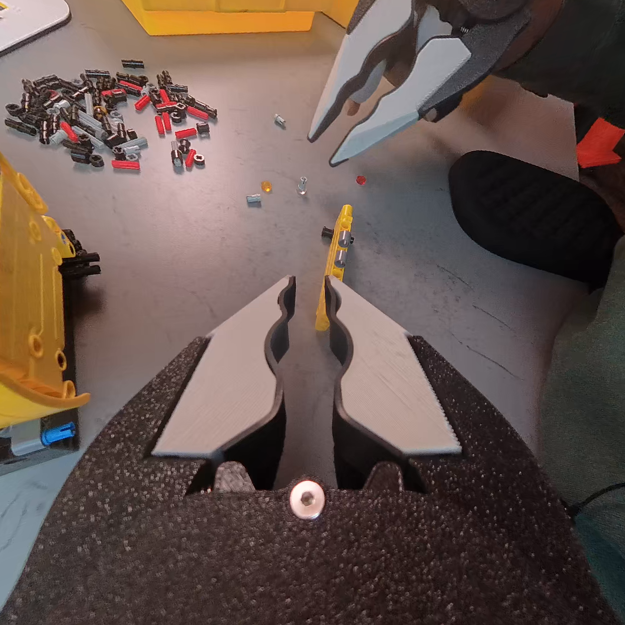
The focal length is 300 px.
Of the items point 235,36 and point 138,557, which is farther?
point 235,36

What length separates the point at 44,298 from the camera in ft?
0.36

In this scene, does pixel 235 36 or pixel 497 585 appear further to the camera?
pixel 235 36

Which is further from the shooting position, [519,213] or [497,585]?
[519,213]

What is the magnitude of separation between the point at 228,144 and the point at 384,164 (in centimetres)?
13.9

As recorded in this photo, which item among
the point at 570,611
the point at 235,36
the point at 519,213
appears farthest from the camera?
the point at 235,36

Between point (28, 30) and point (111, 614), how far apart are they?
0.37 meters

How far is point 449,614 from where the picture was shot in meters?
0.04

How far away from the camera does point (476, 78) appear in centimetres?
18.0

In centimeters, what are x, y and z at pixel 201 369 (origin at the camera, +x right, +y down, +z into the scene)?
(-3.1, 1.6, 8.4)

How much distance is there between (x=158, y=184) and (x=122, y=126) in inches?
2.11

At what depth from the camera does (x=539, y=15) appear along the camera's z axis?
0.683 feet

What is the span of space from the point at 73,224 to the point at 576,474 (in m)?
0.33

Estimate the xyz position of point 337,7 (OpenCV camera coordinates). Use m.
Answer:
(0.031, -0.378, 0.365)

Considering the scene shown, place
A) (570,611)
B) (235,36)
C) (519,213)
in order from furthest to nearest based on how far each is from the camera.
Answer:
(235,36)
(519,213)
(570,611)

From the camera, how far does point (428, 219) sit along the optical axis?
25.7 centimetres

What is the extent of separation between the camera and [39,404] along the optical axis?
8.1 cm

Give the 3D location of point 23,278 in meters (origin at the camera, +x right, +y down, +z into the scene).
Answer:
(-0.097, -0.012, 0.101)

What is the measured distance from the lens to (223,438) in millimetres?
66

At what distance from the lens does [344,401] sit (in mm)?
75

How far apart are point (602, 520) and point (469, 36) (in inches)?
11.02

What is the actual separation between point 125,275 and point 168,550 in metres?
0.16

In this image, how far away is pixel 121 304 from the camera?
164 mm
